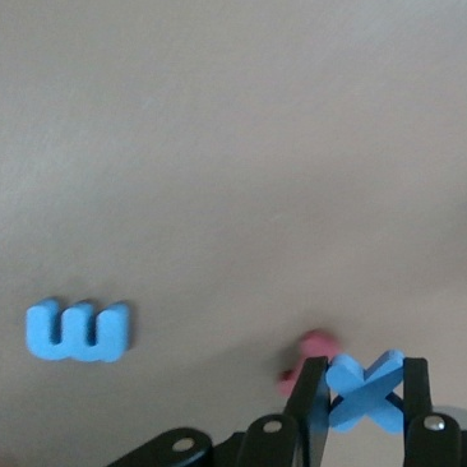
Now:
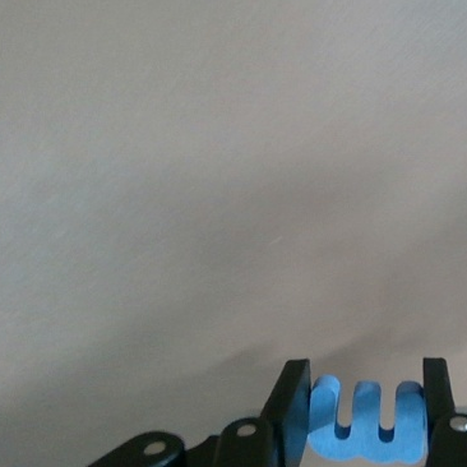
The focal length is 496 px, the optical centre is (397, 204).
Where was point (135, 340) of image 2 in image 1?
[12, 200]
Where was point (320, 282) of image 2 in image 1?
[190, 147]
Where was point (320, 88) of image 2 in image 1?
out of view
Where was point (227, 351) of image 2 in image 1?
[103, 213]
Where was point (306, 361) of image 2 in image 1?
on the gripper
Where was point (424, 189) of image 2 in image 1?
[287, 57]
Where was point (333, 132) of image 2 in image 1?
out of view
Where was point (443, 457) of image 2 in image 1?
on the gripper
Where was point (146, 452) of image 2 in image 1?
on the gripper
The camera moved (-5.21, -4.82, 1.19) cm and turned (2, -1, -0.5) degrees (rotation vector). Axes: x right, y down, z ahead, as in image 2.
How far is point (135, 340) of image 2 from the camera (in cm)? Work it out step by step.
In image 1: (12, 200)
Lens distortion: too large to triangulate
Depth by eye ≈ 18.9 cm
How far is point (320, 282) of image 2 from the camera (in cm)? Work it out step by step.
In image 1: (190, 147)
Lens distortion: small
Without the rotation = (190, 147) rotated by (-2, 1, 0.5) degrees = (201, 163)
Parallax in x = 201 − 320 = -119 px
Pixels from centre = 201 − 397 = -196 px
Depth = (focal length × move right − pixels from centre × move ahead) / parallax = (496 × (-5.21) − (-196) × 1.19) / (-119) = (-2584.16 − (-233.24)) / (-119) = -2350.92 / (-119) = 19.8 cm
